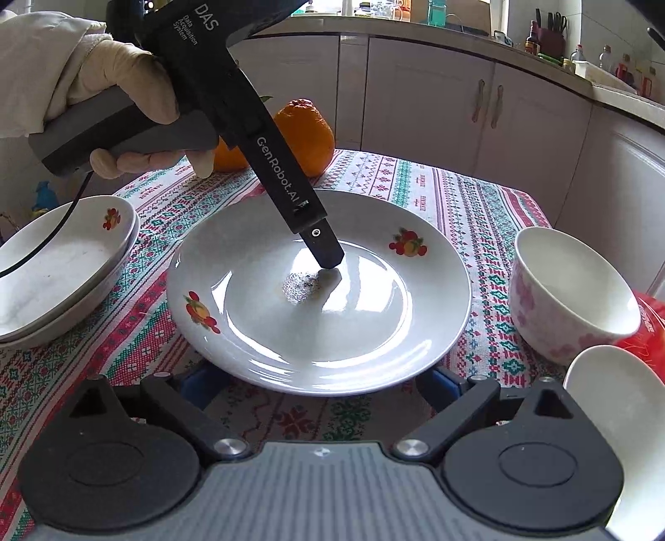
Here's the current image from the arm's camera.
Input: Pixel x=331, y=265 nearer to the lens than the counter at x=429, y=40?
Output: Yes.
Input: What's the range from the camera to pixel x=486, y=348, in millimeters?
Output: 173 mm.
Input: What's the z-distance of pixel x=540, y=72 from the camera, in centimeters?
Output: 56.9 cm.
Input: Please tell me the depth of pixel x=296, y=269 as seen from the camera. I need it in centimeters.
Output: 21.4 cm.
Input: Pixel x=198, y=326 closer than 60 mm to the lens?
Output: No.
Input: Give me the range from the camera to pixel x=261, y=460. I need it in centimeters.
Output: 5.2 cm.
